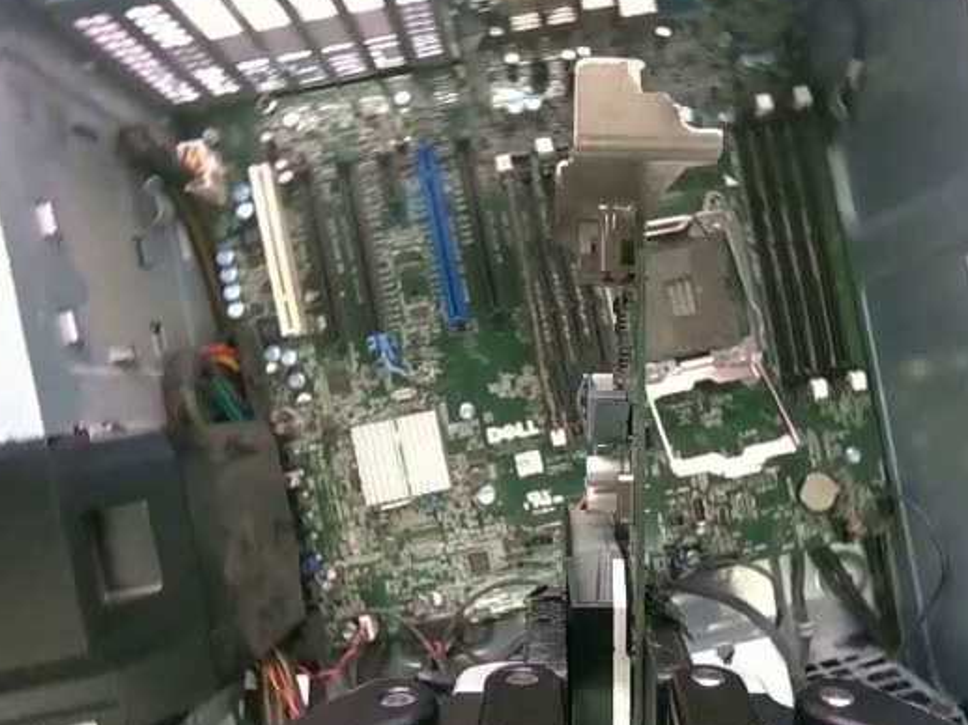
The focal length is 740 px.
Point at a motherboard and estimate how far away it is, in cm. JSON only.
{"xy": [400, 279], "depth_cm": 37.9}
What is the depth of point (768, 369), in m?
0.39
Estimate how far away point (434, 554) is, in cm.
38.1
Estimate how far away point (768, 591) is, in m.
0.40
